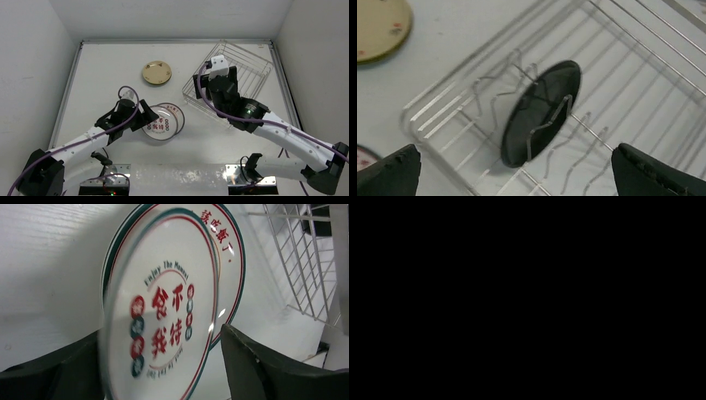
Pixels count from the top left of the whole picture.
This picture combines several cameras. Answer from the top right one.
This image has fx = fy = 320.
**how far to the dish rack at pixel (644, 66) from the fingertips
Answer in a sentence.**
It measures 43.7 cm.

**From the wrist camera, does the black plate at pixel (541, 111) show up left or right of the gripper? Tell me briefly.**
Right, as far as I can tell.

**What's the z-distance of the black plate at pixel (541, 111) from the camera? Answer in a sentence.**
I'd say 35.1 cm.

